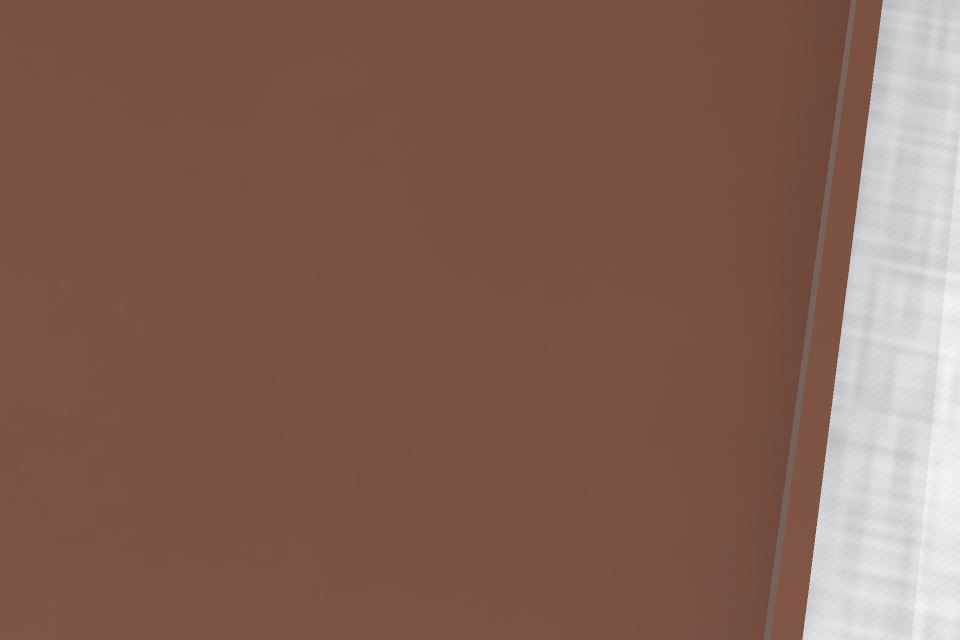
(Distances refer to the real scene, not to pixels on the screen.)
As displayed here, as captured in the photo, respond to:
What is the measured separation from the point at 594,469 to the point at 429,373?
4.5cm

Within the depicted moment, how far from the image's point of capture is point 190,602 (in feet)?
1.55

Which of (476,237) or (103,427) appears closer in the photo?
(103,427)

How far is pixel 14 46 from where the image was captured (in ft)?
1.82

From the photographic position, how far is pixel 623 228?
1.751 ft

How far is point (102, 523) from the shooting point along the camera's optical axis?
1.578ft

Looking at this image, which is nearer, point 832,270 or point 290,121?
point 832,270

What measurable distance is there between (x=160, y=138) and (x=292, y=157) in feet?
0.11

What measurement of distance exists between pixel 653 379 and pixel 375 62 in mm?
116

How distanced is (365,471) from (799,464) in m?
0.10

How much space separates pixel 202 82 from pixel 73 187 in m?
0.04

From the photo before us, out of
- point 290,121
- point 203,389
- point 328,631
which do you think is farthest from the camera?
point 290,121

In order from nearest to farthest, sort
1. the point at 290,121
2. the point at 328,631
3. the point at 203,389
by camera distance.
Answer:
the point at 328,631 → the point at 203,389 → the point at 290,121

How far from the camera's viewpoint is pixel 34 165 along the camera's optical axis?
0.54m

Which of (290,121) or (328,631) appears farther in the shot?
(290,121)

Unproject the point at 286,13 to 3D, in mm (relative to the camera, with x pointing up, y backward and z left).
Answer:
(80, -567, 50)

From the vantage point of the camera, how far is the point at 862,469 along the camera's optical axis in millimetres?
502

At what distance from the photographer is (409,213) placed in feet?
1.75

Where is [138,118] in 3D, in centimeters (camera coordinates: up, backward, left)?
(5.0, -54.5, 8.5)

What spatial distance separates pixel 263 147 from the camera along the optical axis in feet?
1.78

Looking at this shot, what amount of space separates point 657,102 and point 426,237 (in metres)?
0.07

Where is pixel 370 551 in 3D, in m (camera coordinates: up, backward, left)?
(-0.051, -0.480, 0.024)

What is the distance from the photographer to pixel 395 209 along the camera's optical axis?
533 millimetres
